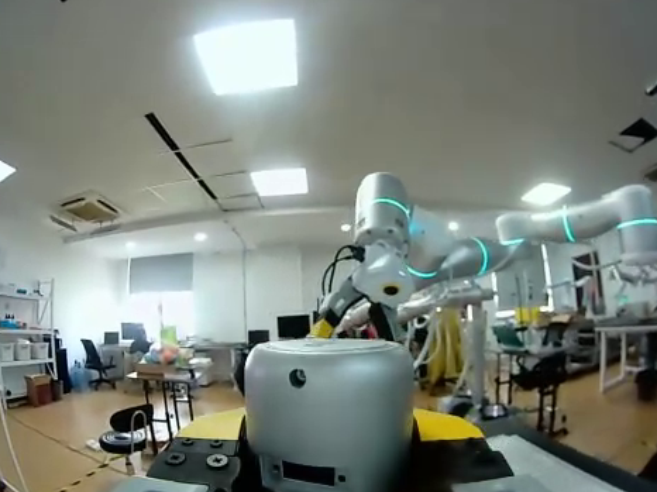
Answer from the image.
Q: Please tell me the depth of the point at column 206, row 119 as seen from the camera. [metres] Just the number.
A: 2.10
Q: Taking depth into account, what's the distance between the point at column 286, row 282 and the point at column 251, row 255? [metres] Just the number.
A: 0.74
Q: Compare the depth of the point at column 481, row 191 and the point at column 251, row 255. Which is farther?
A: point at column 251, row 255
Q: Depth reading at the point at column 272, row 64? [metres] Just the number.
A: 1.60
